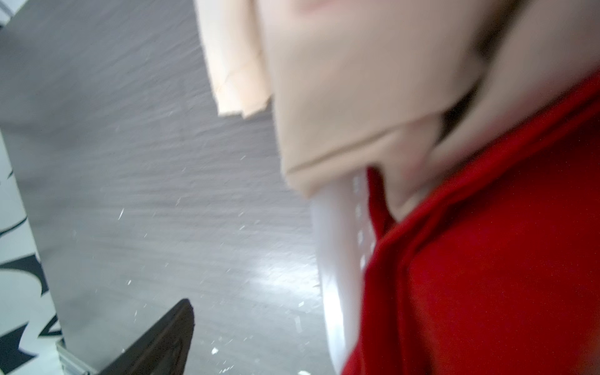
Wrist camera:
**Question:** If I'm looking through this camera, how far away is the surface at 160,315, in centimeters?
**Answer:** Approximately 33.7 cm.

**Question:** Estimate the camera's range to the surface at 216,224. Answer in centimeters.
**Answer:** About 24.9 cm.

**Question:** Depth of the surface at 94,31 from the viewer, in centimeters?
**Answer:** Close to 28.2 cm.

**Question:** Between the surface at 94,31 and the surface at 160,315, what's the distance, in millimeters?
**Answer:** approx 397 mm

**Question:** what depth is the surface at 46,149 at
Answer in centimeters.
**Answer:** About 40.6 cm.

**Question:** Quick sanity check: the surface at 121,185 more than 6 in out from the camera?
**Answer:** Yes.

